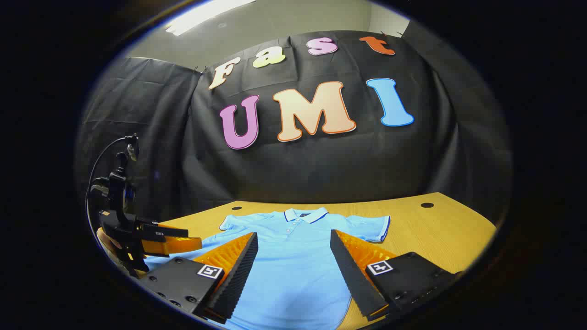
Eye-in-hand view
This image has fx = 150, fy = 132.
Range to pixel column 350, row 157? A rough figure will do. 0.59 metres
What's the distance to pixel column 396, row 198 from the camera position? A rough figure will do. 0.55 metres
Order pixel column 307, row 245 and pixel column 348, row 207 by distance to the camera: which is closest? Pixel column 307, row 245
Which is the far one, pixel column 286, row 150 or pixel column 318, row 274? Pixel column 286, row 150
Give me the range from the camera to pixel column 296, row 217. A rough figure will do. 0.51 metres
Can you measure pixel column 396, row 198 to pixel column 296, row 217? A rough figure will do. 0.47 metres
